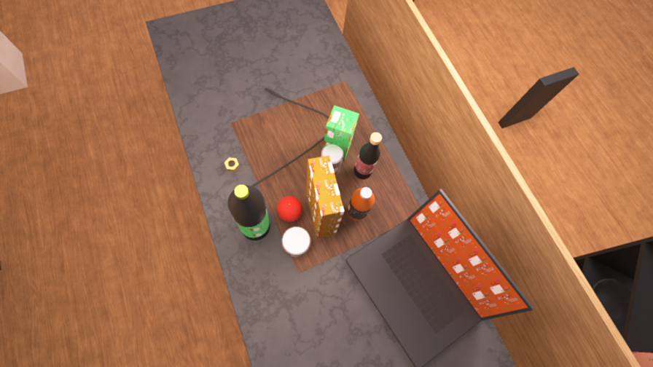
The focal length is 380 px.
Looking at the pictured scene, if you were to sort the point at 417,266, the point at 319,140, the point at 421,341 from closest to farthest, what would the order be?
the point at 421,341 < the point at 417,266 < the point at 319,140

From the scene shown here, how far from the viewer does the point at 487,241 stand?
129.2 centimetres

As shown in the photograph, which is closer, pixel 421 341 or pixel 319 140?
pixel 421 341

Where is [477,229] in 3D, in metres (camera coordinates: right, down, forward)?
(0.533, 0.163, 1.328)

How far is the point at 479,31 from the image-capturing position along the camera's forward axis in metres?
2.591

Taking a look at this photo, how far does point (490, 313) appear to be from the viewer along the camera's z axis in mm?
1029

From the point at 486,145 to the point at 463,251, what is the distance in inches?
13.24

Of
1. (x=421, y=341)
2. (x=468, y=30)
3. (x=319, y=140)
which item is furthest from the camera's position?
(x=468, y=30)

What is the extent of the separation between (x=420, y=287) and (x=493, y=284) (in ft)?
0.676

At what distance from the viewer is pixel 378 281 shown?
1097 mm

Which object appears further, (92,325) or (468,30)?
(468,30)

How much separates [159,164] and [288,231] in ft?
4.204

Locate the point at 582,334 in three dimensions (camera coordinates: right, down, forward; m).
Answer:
(0.687, 0.405, 1.011)

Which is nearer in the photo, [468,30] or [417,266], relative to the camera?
[417,266]

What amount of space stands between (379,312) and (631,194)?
2017 mm

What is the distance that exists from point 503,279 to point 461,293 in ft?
0.656

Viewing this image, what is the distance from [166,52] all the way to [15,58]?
1.476 metres

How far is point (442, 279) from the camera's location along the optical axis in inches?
43.70

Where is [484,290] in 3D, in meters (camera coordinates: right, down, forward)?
(0.421, 0.287, 1.007)

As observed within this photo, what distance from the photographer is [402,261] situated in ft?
3.683

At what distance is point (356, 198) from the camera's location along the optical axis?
3.467 ft

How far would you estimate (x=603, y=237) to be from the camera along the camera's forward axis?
6.889 ft

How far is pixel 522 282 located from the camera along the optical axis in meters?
1.182
